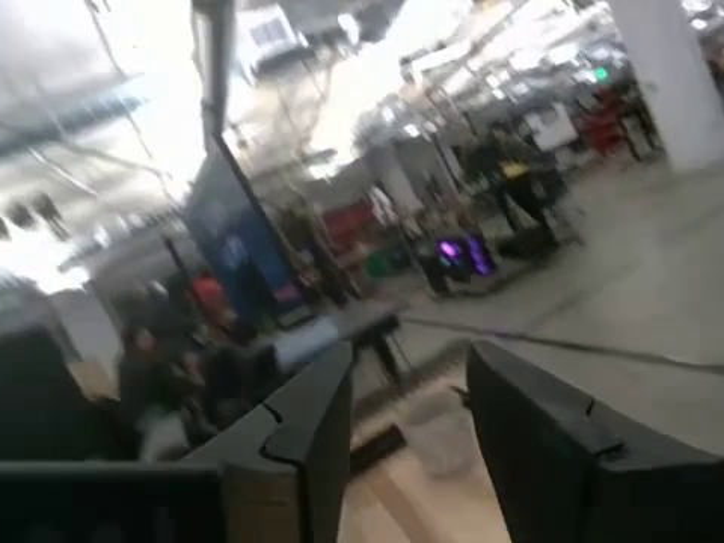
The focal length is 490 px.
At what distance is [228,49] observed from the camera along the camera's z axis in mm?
2594

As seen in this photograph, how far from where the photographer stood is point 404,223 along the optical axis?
5.23m

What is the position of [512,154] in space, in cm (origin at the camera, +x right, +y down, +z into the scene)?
(153.7, -119.6, 499.3)

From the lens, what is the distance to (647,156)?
215.98 inches

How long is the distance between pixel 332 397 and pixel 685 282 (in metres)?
3.60

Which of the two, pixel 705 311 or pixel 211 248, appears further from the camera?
pixel 705 311

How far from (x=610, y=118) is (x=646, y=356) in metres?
3.87

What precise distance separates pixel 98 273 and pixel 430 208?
3.22m

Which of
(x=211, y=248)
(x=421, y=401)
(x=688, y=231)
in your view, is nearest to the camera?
(x=421, y=401)

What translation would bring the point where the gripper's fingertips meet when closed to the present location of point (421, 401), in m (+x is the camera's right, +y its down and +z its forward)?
(0.084, 0.189, 0.668)

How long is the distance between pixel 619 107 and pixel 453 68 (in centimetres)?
195.8

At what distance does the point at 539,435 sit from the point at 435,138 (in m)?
5.33

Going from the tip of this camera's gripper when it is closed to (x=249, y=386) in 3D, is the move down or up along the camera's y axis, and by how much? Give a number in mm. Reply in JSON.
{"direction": "down", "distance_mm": 149}

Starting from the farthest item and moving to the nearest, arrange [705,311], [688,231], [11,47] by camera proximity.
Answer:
[688,231], [11,47], [705,311]

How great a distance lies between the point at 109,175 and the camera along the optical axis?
3.89 metres

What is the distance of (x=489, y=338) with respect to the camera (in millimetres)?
3643

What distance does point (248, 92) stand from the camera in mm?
4293

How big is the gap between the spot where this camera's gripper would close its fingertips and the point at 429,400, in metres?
0.70

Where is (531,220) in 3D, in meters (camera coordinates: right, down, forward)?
(1.774, -0.528, 5.098)

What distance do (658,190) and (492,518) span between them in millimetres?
5764

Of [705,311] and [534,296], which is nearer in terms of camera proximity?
[705,311]

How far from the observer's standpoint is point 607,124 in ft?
17.78

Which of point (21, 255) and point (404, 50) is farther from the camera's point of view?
point (404, 50)

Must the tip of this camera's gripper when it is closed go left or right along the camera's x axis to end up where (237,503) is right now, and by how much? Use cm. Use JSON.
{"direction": "left", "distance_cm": 2.1}

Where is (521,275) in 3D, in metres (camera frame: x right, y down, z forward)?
(1.592, 0.038, 4.879)

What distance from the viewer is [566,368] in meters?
2.73

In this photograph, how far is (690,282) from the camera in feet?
9.87
